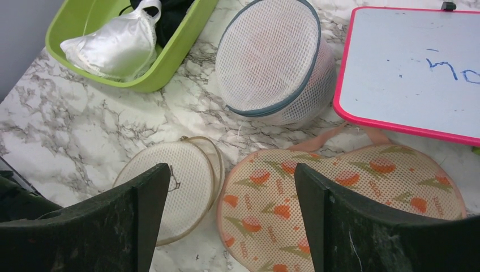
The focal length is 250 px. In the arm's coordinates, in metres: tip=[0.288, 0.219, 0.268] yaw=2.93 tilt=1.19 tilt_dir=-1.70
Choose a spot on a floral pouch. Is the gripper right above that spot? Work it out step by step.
Floral pouch: pixel (263, 201)
Where the gripper would land: (266, 194)
Error right in the image ≈ -0.005 m
Error up in the image ≈ -0.009 m
Image right, in the arm's axes = (cos(yaw), sin(yaw)) = (cos(2.93), sin(2.93)) = (-0.978, 0.210)
Image up, in the arm's axes = (-sin(yaw), cos(yaw)) = (-0.210, -0.978)
Move = error right × image right + error up × image up = -0.005 × (-0.978, 0.210) + (-0.009) × (-0.210, -0.978) = (0.007, 0.008) m
Target = tip + move = (0.288, 0.219) + (0.007, 0.008) = (0.295, 0.227) m
Length of the move = √(0.007² + 0.008²) = 0.011 m
Lined up (within 0.02 m)? 0.011 < 0.02, so yes
